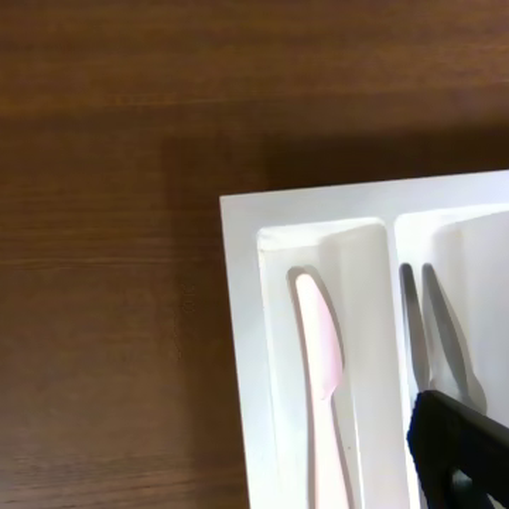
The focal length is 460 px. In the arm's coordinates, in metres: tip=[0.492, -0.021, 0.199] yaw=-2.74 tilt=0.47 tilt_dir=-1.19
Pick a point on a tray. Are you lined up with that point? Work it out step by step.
Tray: at (241, 325)
Where the gripper would land: (190, 313)
Error right in the image ~ 0.027 m
Error up in the image ~ -0.002 m
Image right, in the arm's axes = (cos(yaw), sin(yaw)) = (cos(-2.74), sin(-2.74)) = (-0.920, -0.391)
Image up, in the arm's axes = (-sin(yaw), cos(yaw)) = (0.391, -0.920)
Move = error right * image right + error up * image up = 0.027 * (-0.920, -0.391) + (-0.002) * (0.391, -0.920) = (-0.026, -0.009) m
Goal = tip + move = (0.492, -0.021) + (-0.026, -0.009) = (0.466, -0.030) m
Length of the move = sqrt((-0.026)**2 + (-0.009)**2) = 0.028 m
Lined up (within 0.02 m)? 0.028 >= 0.02, so no
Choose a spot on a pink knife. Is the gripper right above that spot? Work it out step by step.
Pink knife: at (321, 369)
Where the gripper would land: (190, 313)
Error right in the image ~ 0.087 m
Error up in the image ~ -0.037 m
Image right, in the arm's axes = (cos(yaw), sin(yaw)) = (cos(-2.74), sin(-2.74)) = (-0.920, -0.391)
Image up, in the arm's axes = (-sin(yaw), cos(yaw)) = (0.391, -0.920)
Move = error right * image right + error up * image up = 0.087 * (-0.920, -0.391) + (-0.037) * (0.391, -0.920) = (-0.095, 0.000) m
Goal = tip + move = (0.492, -0.021) + (-0.095, 0.000) = (0.397, -0.021) m
Length of the move = sqrt((-0.095)**2 + 0.000**2) = 0.095 m
Lined up (within 0.02 m)? 0.095 >= 0.02, so no
